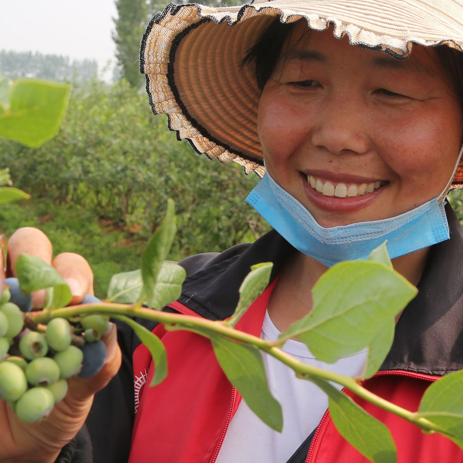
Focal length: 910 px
Taking depth into account, what's the distance between the point at <409, 184> and the blue surgical mask at <348, 236>? Answer: 6.0 cm
Give me the range from the camera to the blue surgical mask at <348, 236>. Answer: 70.8 cm
Check which of the point at <409, 184> and the point at <352, 311> is farther from the camera. Answer: the point at <409, 184>
How far is the point at <309, 197> from where the picture was taken? Answer: 72.3 cm
